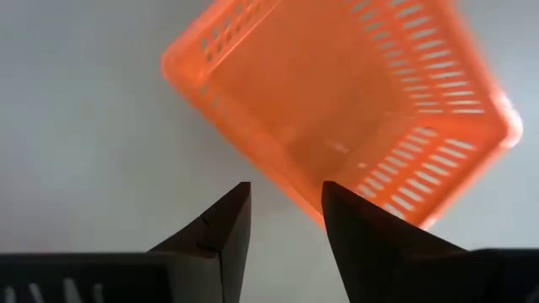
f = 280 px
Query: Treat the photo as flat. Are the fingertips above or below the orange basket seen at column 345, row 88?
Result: Below
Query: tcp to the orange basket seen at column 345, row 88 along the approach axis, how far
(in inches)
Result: 3.7 in
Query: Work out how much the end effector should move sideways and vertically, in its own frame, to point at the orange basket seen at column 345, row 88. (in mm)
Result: Right: 42 mm, up: 29 mm
